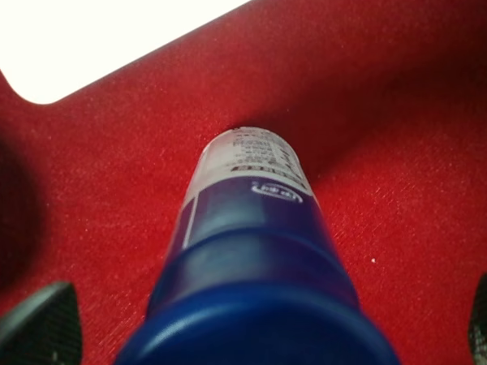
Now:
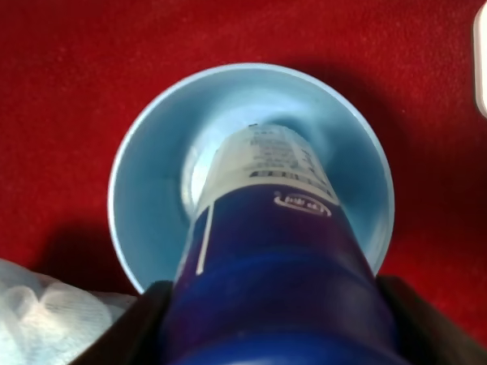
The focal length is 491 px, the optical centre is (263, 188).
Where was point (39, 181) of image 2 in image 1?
out of view
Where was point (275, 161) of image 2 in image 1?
moved
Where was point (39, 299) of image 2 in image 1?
out of view
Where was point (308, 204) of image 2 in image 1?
moved
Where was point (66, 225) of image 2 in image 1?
out of view
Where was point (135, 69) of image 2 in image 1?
out of view
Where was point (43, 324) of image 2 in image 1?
out of view
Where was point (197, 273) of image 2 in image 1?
on the gripper
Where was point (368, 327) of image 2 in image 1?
on the gripper
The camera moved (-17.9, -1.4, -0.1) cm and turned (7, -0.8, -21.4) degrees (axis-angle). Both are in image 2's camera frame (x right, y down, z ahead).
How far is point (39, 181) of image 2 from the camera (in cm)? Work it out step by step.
In image 1: out of view, so can't triangulate
Depth ≈ 25.2 cm
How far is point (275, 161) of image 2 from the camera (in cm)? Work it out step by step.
In image 1: it moved, so can't triangulate
Depth ≈ 13.5 cm
